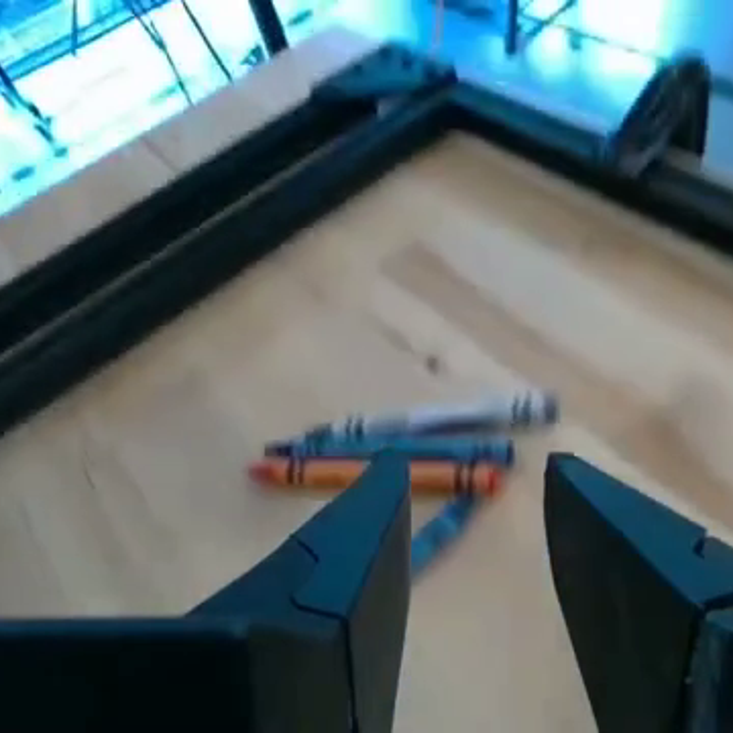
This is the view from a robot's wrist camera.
**Question:** If someone named the wrong side of the orange crayon at <440, 477> for the blue crayon at <326, 446> from the camera's view, which side would a correction say: right or left?
A: right
B: left
**Answer:** B

**Question:** Quick one: tapping the orange crayon at <440, 477> to move it farther from the blue crayon at <326, 446>. left or right side, as seen in the image?
A: right
B: left
**Answer:** B

